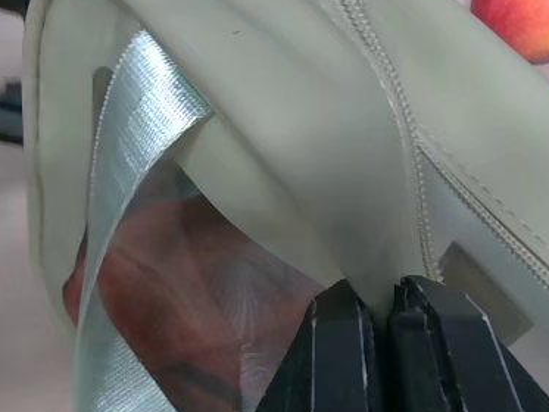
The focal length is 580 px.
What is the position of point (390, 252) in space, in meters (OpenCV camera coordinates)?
(0.018, 0.007, 0.091)

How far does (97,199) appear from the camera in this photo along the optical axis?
0.12 meters

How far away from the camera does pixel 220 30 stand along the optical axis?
0.10 m

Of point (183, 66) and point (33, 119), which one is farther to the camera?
point (33, 119)

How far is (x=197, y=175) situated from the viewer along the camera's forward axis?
0.346 ft

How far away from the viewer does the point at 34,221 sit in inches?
6.82

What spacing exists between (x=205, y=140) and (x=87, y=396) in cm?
8.2

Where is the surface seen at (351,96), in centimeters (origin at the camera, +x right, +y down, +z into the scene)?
(1.3, -1.9, 9.9)

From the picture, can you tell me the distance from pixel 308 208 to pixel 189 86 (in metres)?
0.03

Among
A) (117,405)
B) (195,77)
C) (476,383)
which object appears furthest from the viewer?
(117,405)

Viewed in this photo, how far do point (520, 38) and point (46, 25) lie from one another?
36.0cm

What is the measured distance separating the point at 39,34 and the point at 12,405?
0.13 m

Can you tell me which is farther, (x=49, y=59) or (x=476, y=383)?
(x=49, y=59)

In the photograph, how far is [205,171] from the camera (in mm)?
104

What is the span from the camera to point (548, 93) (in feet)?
0.47

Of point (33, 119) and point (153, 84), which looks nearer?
point (153, 84)

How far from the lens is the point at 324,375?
67 millimetres

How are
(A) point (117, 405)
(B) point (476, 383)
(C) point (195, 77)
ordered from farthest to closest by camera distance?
(A) point (117, 405) → (C) point (195, 77) → (B) point (476, 383)

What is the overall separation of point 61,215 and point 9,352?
0.240 feet

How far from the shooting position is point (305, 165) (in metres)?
0.09

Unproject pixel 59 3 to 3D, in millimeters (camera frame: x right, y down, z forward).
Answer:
(-46, -44, 132)

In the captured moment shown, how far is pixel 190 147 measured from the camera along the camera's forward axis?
103 millimetres
